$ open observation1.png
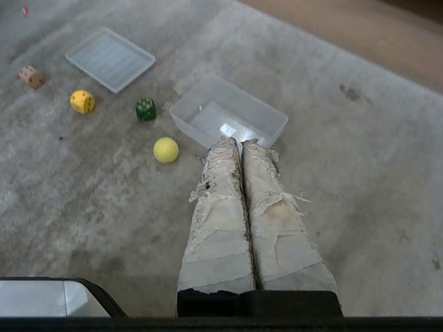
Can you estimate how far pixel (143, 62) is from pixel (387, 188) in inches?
31.8 in

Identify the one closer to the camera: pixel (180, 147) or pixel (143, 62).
pixel (180, 147)

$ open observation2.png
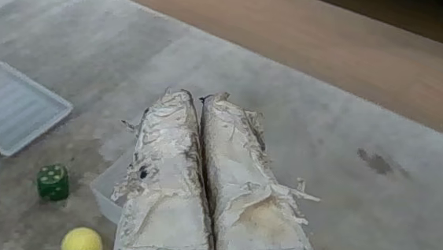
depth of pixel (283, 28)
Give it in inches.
52.3 in

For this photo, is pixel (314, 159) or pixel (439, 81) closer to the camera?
pixel (314, 159)

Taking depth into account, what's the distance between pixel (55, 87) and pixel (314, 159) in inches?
22.8 in

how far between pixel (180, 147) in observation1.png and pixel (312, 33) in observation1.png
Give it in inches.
24.5 in

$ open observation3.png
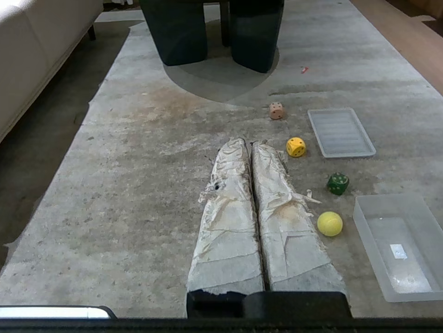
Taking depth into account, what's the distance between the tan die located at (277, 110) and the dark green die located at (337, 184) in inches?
16.2 in

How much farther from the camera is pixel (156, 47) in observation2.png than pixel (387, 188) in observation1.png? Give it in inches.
19.3 in

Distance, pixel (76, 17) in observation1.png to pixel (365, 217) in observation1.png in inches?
46.3 in

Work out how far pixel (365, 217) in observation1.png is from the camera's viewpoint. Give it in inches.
28.2 in

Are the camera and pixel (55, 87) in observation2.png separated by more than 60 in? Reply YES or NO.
NO

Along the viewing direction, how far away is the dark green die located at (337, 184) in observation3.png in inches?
34.4 in

